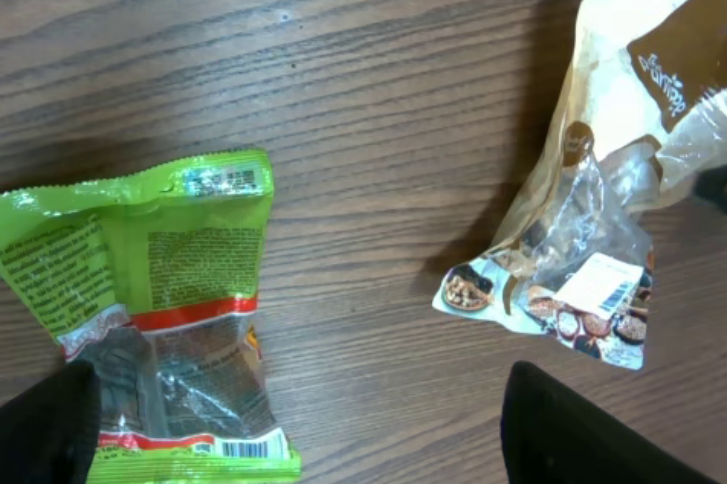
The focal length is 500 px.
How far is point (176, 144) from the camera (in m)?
0.26
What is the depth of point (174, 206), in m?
0.25
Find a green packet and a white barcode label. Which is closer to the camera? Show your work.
Green packet: pixel (126, 255), depth ≈ 23.5 cm
White barcode label: pixel (604, 281), depth ≈ 28.4 cm
Depths: 23.5 < 28.4
Closer to the camera: green packet
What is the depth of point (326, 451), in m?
0.33
